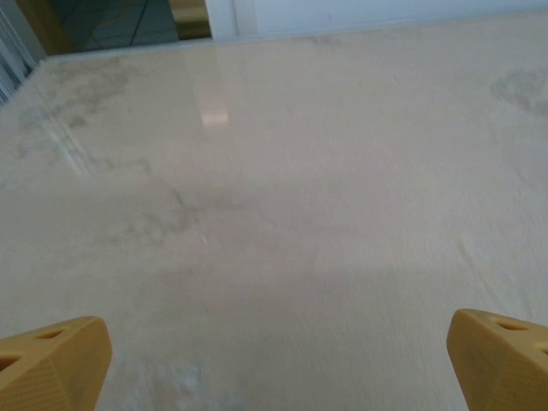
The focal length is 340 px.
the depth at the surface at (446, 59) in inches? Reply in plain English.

The range from the camera to the surface at (446, 59) is 12.7 in.

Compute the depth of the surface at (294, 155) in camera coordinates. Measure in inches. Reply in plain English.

The camera sees the surface at (294, 155) at a depth of 9.9 in.

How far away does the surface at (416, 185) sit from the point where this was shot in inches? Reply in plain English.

Relative to the camera, the surface at (416, 185) sits at a depth of 8.7 in.

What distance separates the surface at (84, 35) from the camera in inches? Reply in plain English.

The camera sees the surface at (84, 35) at a depth of 89.6 in.

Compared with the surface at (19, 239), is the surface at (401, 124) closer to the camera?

No

